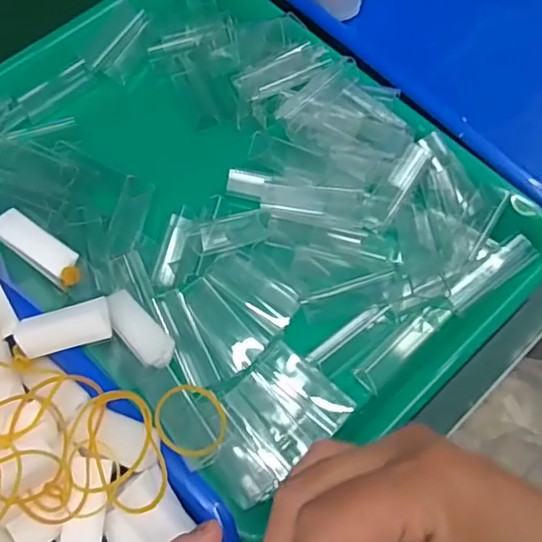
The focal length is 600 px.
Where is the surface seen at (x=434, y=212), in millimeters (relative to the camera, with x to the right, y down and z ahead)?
(95, -34, 354)

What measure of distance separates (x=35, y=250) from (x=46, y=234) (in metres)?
0.011

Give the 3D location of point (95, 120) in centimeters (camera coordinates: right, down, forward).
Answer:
(-11.9, -10.3, 40.1)

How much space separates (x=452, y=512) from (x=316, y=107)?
0.820 feet

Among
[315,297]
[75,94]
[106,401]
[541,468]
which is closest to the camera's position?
[106,401]

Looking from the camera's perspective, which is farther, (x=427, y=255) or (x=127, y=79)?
(x=127, y=79)

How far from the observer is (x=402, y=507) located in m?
0.177

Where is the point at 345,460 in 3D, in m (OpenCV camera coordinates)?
(0.025, 0.063, 0.201)

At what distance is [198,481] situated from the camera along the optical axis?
280 millimetres

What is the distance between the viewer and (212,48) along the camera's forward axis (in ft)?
1.356

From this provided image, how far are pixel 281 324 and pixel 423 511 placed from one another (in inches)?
6.50

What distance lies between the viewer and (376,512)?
17.7 centimetres

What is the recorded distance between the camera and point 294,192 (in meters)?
0.359

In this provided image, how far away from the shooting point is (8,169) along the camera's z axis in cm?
36.4

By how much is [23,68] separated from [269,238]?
207mm

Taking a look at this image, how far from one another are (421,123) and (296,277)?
0.126m

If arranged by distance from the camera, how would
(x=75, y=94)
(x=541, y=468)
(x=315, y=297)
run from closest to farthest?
(x=315, y=297) → (x=75, y=94) → (x=541, y=468)

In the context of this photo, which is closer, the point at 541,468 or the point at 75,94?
the point at 75,94

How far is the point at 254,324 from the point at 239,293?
0.020m

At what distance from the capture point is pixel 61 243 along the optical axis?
12.50 inches

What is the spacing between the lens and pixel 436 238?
1.149ft

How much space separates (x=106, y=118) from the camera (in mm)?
403
